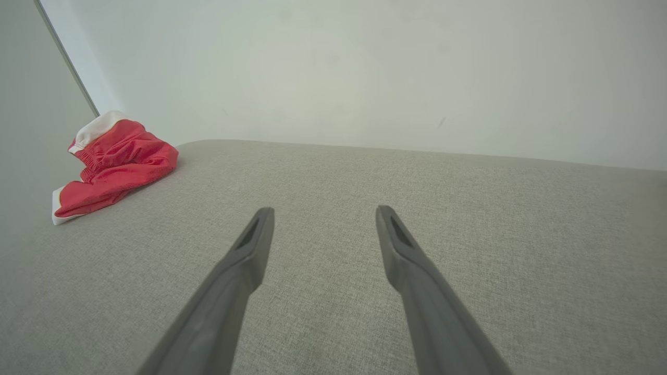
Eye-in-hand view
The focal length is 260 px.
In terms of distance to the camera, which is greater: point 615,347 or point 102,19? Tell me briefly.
The more distant is point 102,19.
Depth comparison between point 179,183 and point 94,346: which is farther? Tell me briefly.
Point 179,183, by depth.
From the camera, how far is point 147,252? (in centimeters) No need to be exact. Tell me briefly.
Depth: 26cm.
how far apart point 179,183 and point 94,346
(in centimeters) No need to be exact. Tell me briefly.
25cm
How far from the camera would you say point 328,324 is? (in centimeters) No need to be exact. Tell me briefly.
It's 17cm away.
